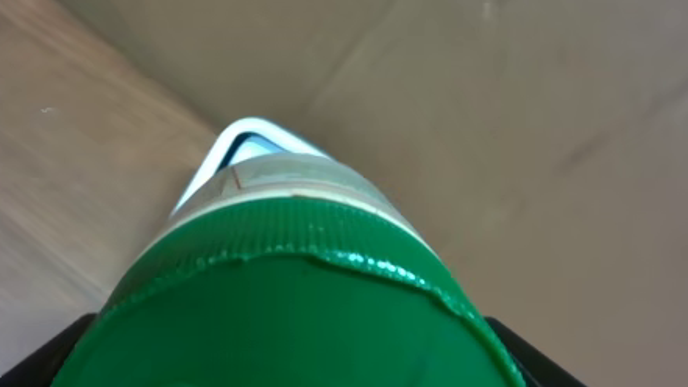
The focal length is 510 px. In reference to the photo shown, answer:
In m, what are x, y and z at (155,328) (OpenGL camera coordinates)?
(-0.024, -0.017, -0.063)

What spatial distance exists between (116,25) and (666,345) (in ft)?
1.566

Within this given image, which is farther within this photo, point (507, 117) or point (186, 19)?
point (186, 19)

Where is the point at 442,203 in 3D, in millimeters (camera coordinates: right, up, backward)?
(69, -7, -370)

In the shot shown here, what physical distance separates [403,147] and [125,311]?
30.2cm

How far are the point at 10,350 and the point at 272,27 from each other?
0.829ft

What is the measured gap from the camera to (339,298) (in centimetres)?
6.5

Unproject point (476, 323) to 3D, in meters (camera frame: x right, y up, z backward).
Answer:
(0.017, -0.017, -0.068)

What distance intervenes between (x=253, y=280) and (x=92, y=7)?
0.431 meters

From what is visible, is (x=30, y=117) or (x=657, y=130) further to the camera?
(x=30, y=117)

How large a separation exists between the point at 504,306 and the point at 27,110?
38.6 cm

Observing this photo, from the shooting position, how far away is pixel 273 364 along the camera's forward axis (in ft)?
0.210

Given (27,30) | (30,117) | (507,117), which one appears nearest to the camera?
(507,117)

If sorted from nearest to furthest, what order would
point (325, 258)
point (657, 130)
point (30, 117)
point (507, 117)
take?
1. point (325, 258)
2. point (657, 130)
3. point (507, 117)
4. point (30, 117)

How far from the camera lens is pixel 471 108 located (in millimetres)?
313

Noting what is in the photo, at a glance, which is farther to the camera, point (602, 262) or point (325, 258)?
point (602, 262)

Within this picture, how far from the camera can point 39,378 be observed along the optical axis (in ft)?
0.219

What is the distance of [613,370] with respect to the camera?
1.330ft

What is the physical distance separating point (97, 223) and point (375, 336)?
313 mm

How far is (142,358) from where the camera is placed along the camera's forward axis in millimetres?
63

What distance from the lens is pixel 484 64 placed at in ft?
0.955

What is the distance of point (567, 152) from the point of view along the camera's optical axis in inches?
12.03

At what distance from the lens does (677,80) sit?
257 millimetres
